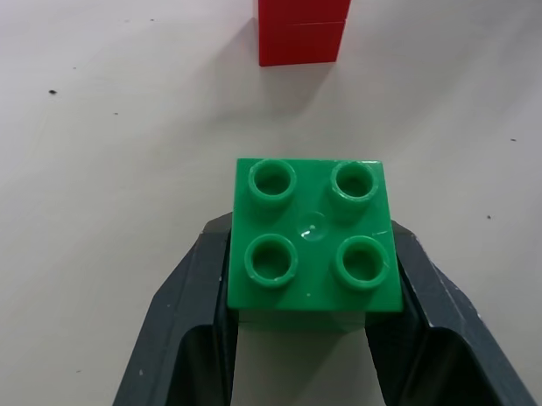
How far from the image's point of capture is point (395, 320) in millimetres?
68

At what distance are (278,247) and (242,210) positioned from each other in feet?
0.038

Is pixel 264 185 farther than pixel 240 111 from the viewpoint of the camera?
No

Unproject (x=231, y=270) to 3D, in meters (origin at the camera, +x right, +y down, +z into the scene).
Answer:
(-0.008, 0.013, 0.066)

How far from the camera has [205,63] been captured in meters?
0.151

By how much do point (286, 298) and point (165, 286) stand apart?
0.075 ft

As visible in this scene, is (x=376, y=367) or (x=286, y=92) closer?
(x=376, y=367)

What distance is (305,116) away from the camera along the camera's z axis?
13.4 centimetres

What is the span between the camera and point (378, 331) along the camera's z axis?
7.7 centimetres

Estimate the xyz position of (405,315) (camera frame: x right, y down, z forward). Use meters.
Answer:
(0.025, 0.021, 0.064)

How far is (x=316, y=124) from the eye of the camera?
0.434 feet

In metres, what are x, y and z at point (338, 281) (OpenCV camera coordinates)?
(0.012, 0.015, 0.064)

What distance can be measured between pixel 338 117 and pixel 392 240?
0.247 feet

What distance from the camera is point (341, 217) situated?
0.232 feet

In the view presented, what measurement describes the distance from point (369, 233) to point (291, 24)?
9.8cm

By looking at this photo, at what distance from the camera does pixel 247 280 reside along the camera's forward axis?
65mm

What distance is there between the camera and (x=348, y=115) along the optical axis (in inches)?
5.23

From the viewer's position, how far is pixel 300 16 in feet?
0.421

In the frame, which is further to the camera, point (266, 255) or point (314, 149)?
point (314, 149)

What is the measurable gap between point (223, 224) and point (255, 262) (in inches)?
0.70
